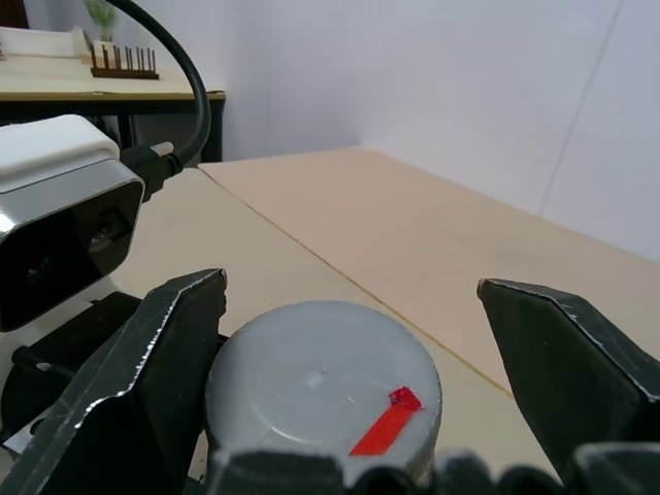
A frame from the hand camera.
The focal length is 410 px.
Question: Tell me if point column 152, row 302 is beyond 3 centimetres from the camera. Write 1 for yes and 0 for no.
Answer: 1

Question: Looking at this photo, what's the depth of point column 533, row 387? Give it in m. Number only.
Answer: 0.079

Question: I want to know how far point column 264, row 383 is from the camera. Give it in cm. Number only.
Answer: 7.8

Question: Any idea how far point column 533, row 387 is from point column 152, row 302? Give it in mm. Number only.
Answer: 74

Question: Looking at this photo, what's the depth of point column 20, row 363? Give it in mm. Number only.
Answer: 117

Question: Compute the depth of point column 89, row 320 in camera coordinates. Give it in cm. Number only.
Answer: 13.3

